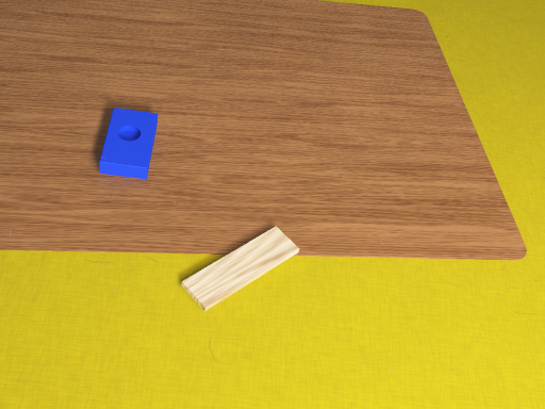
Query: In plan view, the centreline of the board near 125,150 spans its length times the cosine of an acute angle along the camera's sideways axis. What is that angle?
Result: 89°
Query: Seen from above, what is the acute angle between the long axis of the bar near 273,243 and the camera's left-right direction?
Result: 42°
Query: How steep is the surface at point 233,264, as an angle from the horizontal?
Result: 0°
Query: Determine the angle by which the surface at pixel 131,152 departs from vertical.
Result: 90°
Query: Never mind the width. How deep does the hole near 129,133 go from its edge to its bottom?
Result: 0.6 centimeters
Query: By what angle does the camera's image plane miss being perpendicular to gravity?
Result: 43°
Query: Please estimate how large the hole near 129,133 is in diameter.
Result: 2.0 centimeters
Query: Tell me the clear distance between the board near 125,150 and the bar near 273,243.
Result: 10.5 centimeters
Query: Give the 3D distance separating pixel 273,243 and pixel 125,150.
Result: 15.2 centimeters
